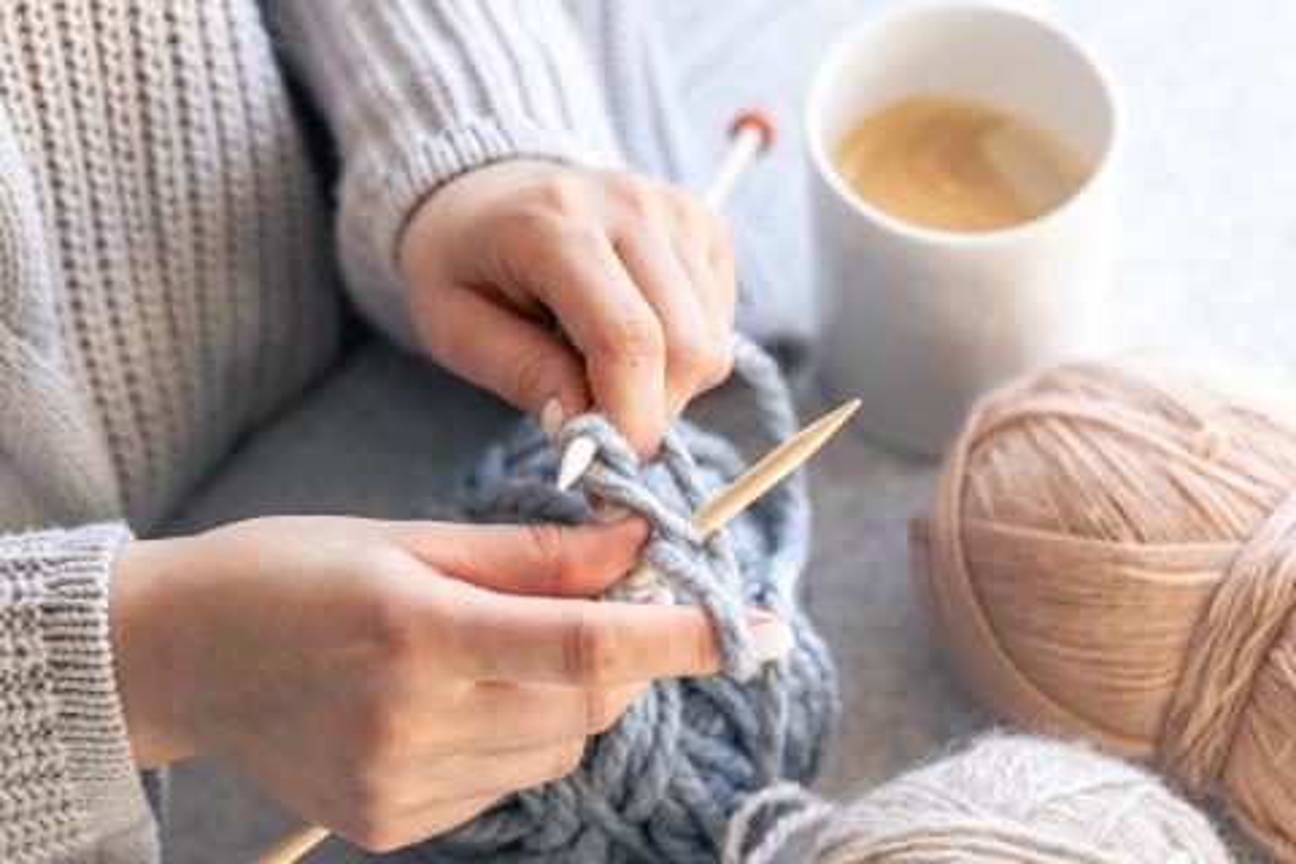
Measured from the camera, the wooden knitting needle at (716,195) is 67.5 cm away.
